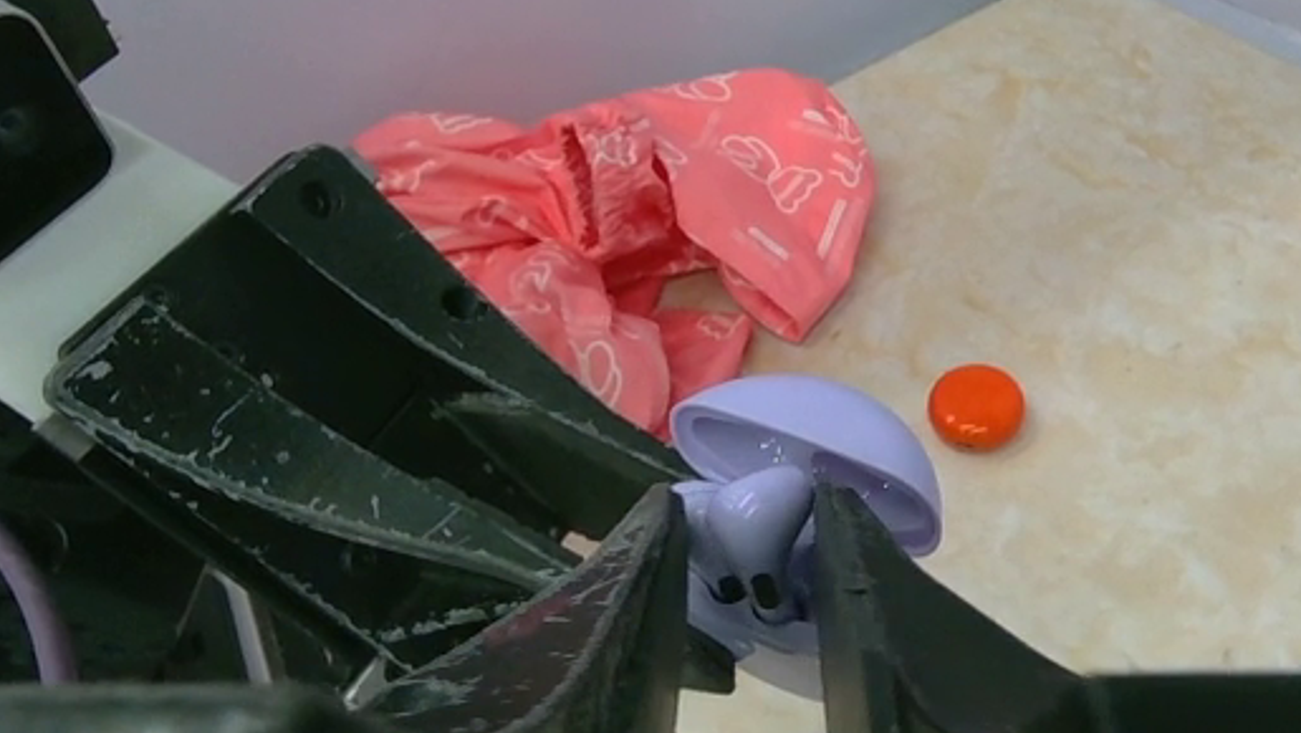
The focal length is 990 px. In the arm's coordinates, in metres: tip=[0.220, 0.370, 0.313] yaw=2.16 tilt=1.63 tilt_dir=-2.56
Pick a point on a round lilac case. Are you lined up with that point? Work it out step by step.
Round lilac case: pixel (814, 425)
Going straight down, the gripper lands at: (758, 504)
Offset right in the image ≈ 0.009 m
Offset up in the image ≈ 0.010 m
Image right, in the arm's axes = (cos(yaw), sin(yaw)) = (cos(2.16), sin(2.16)) = (-0.556, 0.831)
Image up, in the arm's axes = (-sin(yaw), cos(yaw)) = (-0.831, -0.556)
Move = offset right × image right + offset up × image up = 0.009 × (-0.556, 0.831) + 0.010 × (-0.831, -0.556) = (-0.013, 0.002) m
Goal = tip + move = (0.220, 0.370) + (-0.013, 0.002) = (0.207, 0.372) m
Distance to move = √((-0.013)² + 0.002²) = 0.013 m
Lined up (within 0.02 m)? 0.013 < 0.02, so yes
